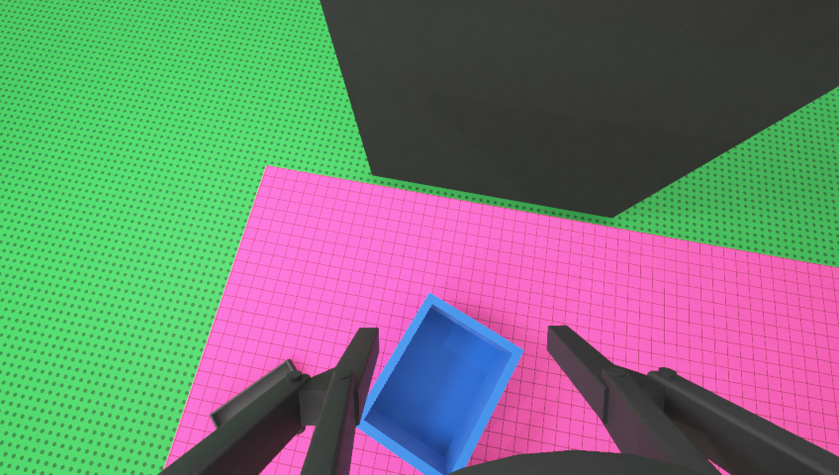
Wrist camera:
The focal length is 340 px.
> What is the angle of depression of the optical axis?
~75°
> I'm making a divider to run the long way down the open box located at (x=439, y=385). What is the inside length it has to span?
~12.4 cm
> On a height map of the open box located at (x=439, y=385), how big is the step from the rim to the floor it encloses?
~5.4 cm
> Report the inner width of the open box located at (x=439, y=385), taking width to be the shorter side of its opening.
~9.1 cm
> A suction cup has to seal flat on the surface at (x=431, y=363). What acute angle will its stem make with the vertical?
~0°
